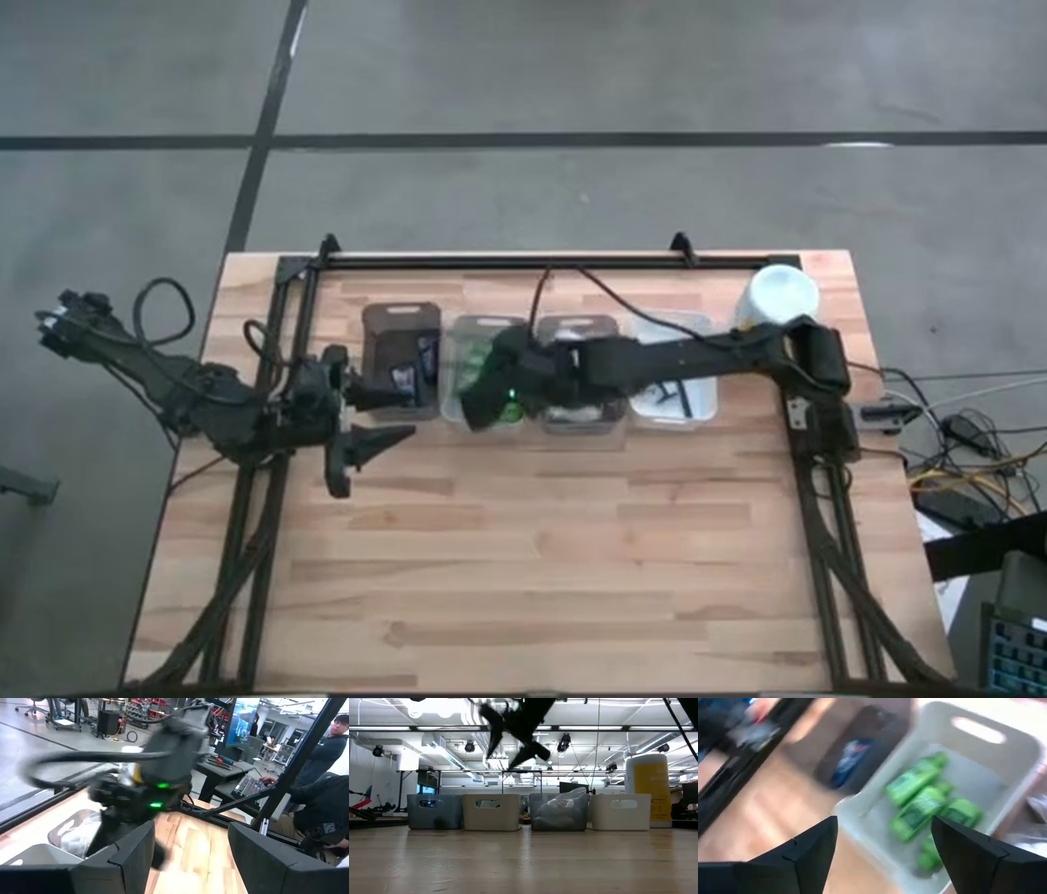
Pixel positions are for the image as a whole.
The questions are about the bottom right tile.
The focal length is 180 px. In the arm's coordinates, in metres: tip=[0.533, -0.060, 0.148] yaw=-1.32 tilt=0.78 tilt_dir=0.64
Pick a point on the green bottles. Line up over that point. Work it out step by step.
Green bottles: pixel (916, 799)
Going straight down, the gripper lands at: (919, 844)
Gap right in the picture ≈ 0.003 m
Gap up in the picture ≈ 0.058 m
Picture right, in the arm's axes = (cos(yaw), sin(yaw)) = (cos(-1.32), sin(-1.32)) = (0.248, -0.969)
Picture up, in the arm's axes = (-sin(yaw), cos(yaw)) = (0.969, 0.248)
Move = gap right × picture right + gap up × picture up = 0.003 × (0.248, -0.969) + 0.058 × (0.969, 0.248) = (0.057, 0.011) m
Target = tip + move = (0.533, -0.060) + (0.057, 0.011) = (0.590, -0.049) m
Length of the move = √(0.057² + 0.011²) = 0.058 m
Lined up before the move (within 0.02 m)? 0.058 ≥ 0.02, so no
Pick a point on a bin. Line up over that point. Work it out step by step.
Bin: pixel (1017, 754)
Going straight down, the gripper lands at: (919, 844)
Gap right in the picture ≈ 0.114 m
Gap up in the picture ≈ 0.083 m
Picture right, in the arm's axes = (cos(yaw), sin(yaw)) = (cos(-1.32), sin(-1.32)) = (0.248, -0.969)
Picture up, in the arm's axes = (-sin(yaw), cos(yaw)) = (0.969, 0.248)
Move = gap right × picture right + gap up × picture up = 0.114 × (0.248, -0.969) + 0.083 × (0.969, 0.248) = (0.109, -0.090) m
Target = tip + move = (0.533, -0.060) + (0.109, -0.090) = (0.642, -0.150) m
Length of the move = √(0.109² + (-0.090)²) = 0.141 m
Lined up before the move (within 0.02 m)? 0.141 ≥ 0.02, so no
